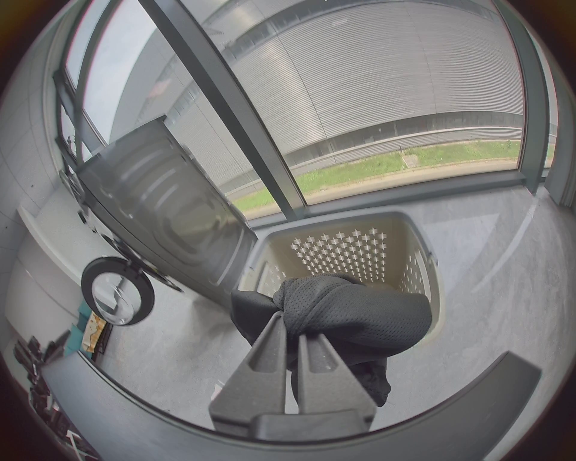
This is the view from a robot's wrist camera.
Measure how much further back the spot at (203, 185) is relative to the spot at (384, 273). -> 13 cm
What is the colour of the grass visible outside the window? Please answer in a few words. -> Bright green
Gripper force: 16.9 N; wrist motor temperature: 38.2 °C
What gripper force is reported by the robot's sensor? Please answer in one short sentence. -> The reported gripper force is 16.9 N.
Find which of the basket at (355, 246) and the spot at (232, 133) lies farther from the camera. -> the spot at (232, 133)
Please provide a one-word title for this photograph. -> Laundry
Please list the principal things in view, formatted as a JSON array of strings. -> ["washing machine", "laundry basket", "dark cloth", "gripper", "window", "grass", "building", "floor"]
Pick the nearer of the spot at (149, 172) and the spot at (263, 221). -> the spot at (149, 172)
